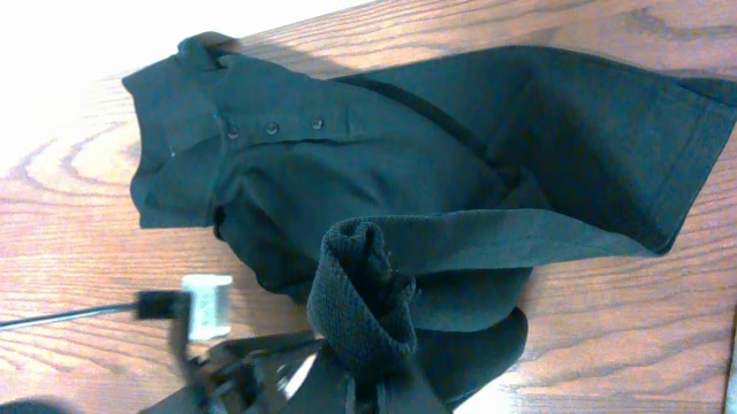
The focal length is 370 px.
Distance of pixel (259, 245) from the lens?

Roughly 352 mm.

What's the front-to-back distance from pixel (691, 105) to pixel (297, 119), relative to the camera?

That's about 92 mm.

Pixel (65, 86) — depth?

Its depth is about 468 mm.

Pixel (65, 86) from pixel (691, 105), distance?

I'd say 645 mm.

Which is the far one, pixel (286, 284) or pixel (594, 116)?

It would be pixel (286, 284).

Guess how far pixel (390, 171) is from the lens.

Somewhere near 319 mm.

